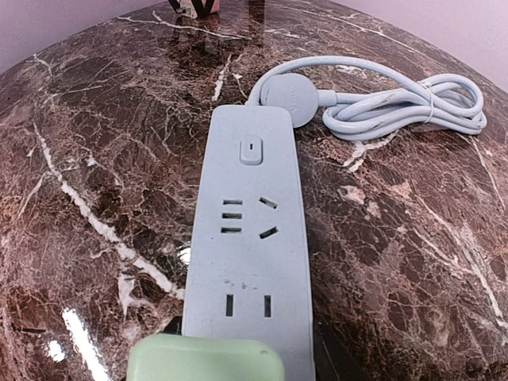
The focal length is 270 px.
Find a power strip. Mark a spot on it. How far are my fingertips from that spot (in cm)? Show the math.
Where the fingertips would meet: pixel (247, 329), depth ≈ 9.4 cm
Power strip: pixel (248, 291), depth ≈ 8.8 cm
Forward = object depth - fingertip depth = 8.8 - 9.4 = -0.6 cm
Right of the fingertips ≈ 0.0 cm
Down from the fingertips ≈ -1.8 cm
Distance = √(forward² + right² + down²) = √((-0.6)² + 0.0² + (-1.8)²) = 1.9 cm
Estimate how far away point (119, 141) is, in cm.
17.5
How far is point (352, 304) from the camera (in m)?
0.111
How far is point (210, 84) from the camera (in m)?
0.215
